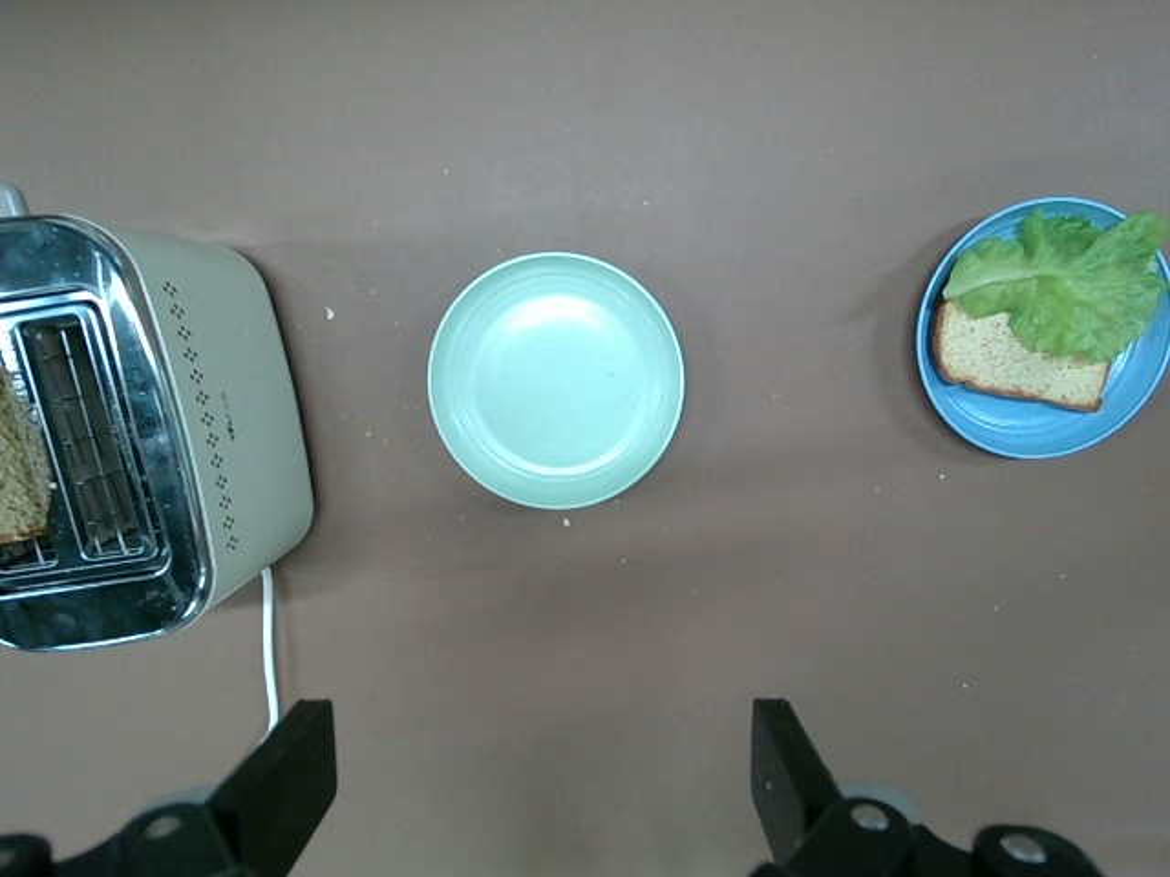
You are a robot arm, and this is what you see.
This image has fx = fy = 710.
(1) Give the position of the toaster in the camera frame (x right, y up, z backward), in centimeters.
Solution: -23.1, 0.3, -44.1
